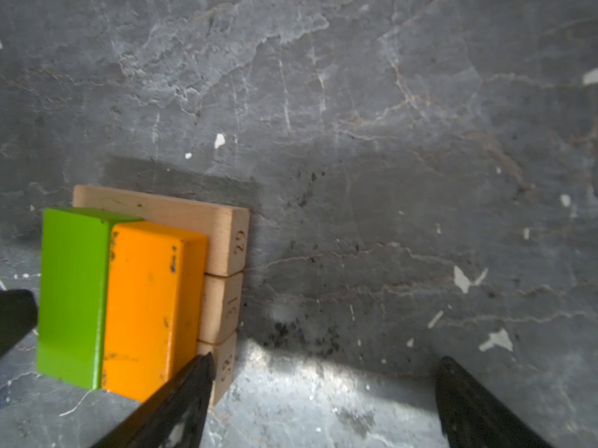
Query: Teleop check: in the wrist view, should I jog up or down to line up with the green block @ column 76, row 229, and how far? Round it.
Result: up 2 inches
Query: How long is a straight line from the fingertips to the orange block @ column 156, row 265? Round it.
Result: 3 inches
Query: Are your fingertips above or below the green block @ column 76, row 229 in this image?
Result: below
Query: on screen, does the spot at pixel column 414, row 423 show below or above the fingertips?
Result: below
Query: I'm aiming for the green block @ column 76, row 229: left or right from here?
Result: left
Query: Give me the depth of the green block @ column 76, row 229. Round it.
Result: 4 inches
